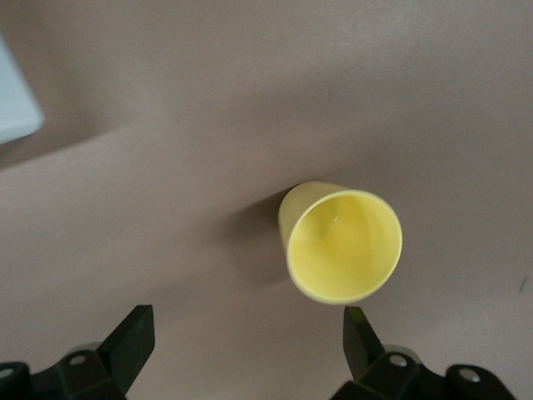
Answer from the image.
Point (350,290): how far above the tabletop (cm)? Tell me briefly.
It's 7.0 cm up.

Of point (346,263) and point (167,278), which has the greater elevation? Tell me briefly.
It's point (346,263).

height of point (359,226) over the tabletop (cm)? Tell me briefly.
Its height is 3.0 cm.

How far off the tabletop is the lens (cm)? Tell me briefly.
It's 26.0 cm up.

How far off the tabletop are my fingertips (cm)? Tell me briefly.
The tips are 11.8 cm up.

